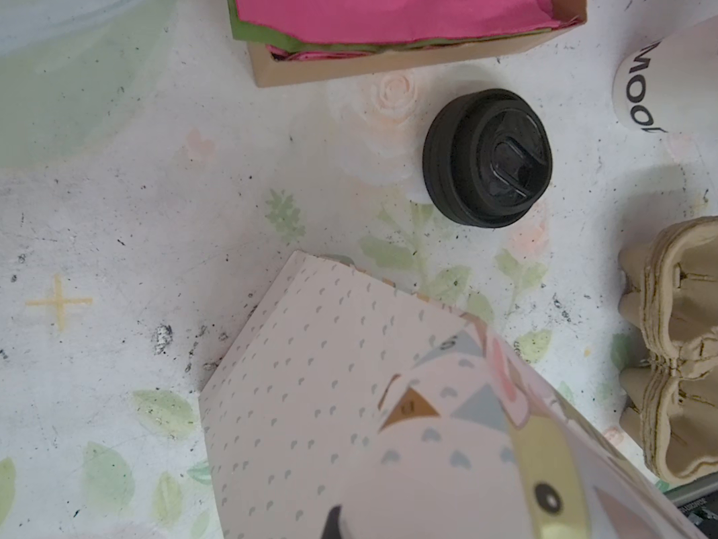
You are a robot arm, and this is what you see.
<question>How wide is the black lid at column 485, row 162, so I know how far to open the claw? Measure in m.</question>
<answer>0.090 m</answer>
